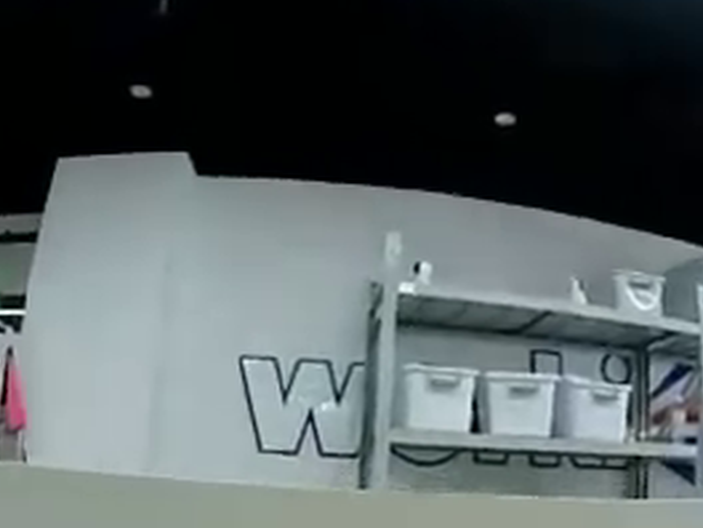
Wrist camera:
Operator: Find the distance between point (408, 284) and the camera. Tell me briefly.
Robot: The z-distance from the camera to point (408, 284) is 2.24m.
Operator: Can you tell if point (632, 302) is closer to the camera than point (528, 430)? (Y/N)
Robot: N.
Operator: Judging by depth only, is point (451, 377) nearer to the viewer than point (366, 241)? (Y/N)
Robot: Y.
